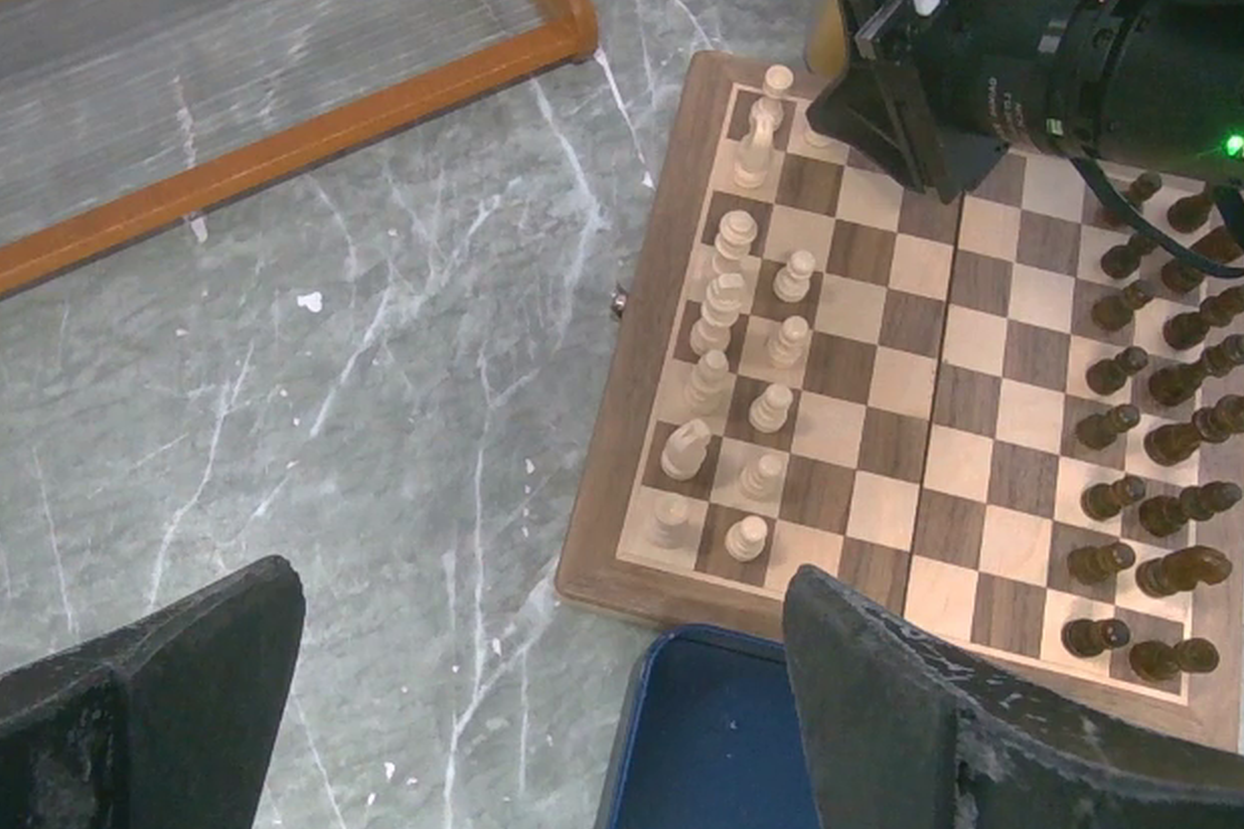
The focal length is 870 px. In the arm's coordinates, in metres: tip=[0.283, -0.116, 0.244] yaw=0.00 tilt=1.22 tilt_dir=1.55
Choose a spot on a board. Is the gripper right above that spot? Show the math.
Board: at (943, 469)
Where the gripper would land: (541, 693)
Gap right in the image ~ 0.175 m
Gap up in the image ~ 0.094 m
Image right, in the arm's axes = (cos(yaw), sin(yaw)) = (cos(0.00), sin(0.00)) = (1.000, 0.000)
Image up, in the arm's axes = (-sin(yaw), cos(yaw)) = (0.000, 1.000)
Move = gap right * image right + gap up * image up = 0.175 * (1.000, 0.000) + 0.094 * (0.000, 1.000) = (0.175, 0.094) m
New position = tip + move = (0.283, -0.116) + (0.175, 0.094) = (0.458, -0.022) m
Distance to move = sqrt(0.175**2 + 0.094**2) = 0.199 m
Lined up (within 0.02 m)? 0.199 >= 0.02, so no
